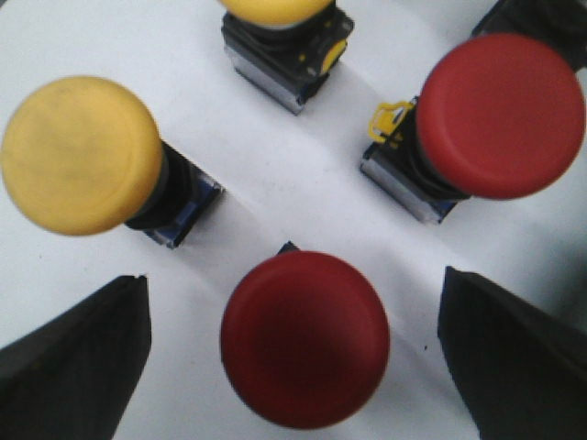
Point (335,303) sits 10 cm from the camera.
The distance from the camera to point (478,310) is 9 cm.
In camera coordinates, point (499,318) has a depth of 9 cm.
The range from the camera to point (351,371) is 10 cm.
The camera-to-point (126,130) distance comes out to 11 cm.
